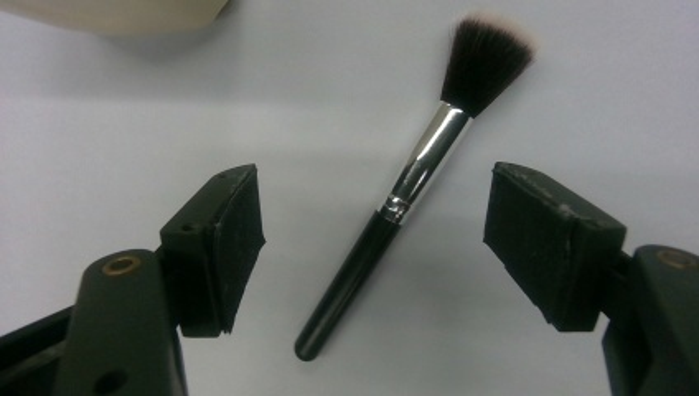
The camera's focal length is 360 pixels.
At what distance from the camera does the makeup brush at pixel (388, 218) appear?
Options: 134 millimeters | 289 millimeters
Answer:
134 millimeters
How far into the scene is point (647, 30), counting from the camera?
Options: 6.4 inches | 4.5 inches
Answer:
4.5 inches
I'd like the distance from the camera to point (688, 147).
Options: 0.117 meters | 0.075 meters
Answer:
0.117 meters
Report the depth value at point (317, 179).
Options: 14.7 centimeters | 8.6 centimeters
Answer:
14.7 centimeters
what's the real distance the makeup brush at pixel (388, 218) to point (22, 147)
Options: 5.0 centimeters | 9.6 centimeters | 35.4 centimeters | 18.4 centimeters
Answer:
18.4 centimeters
